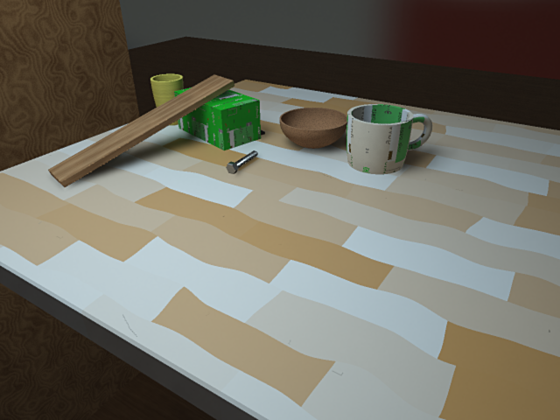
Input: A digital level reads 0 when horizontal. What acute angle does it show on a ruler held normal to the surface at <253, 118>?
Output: 0 degrees
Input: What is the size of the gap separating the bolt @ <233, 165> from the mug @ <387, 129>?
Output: 10.9 centimetres
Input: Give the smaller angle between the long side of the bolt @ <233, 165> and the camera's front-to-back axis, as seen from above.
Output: 31 degrees
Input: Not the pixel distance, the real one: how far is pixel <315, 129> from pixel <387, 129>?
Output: 9.6 centimetres
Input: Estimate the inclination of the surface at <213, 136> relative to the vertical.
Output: 0 degrees
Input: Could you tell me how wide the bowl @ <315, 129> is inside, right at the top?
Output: 8.5 centimetres
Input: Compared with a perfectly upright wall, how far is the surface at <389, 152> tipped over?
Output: 4 degrees
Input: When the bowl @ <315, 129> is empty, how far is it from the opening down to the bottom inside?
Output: 2.7 centimetres
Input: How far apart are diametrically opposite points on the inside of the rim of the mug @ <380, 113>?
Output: 6.6 centimetres
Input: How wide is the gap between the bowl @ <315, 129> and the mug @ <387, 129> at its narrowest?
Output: 1.5 centimetres
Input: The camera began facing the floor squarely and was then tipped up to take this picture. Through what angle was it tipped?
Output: 60 degrees
